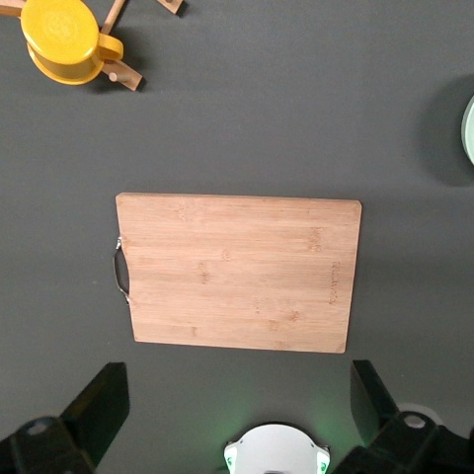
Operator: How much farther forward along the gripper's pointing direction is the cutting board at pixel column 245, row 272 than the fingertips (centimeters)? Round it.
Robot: 38
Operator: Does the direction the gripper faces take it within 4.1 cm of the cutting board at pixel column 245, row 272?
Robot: Yes
